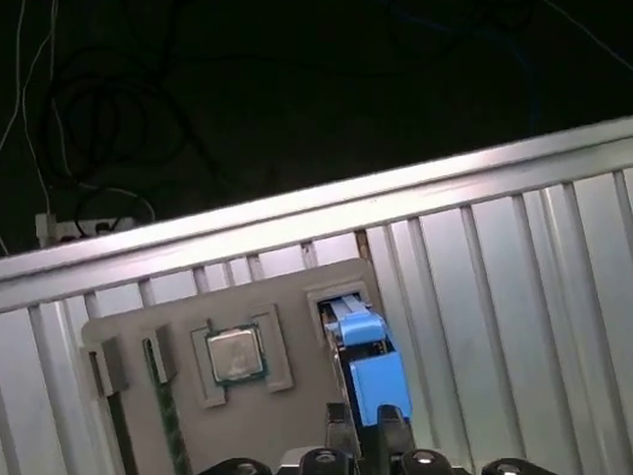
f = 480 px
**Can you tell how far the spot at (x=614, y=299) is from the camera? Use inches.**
Estimated at 13.5 inches.

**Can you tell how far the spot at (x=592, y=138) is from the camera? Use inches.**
Estimated at 13.5 inches.

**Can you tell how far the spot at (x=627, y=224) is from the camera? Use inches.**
Estimated at 13.6 inches.

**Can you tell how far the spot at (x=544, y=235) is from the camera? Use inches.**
Estimated at 13.5 inches.

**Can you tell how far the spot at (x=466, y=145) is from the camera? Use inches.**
Estimated at 45.9 inches.

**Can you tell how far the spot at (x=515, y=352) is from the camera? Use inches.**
Estimated at 13.5 inches.

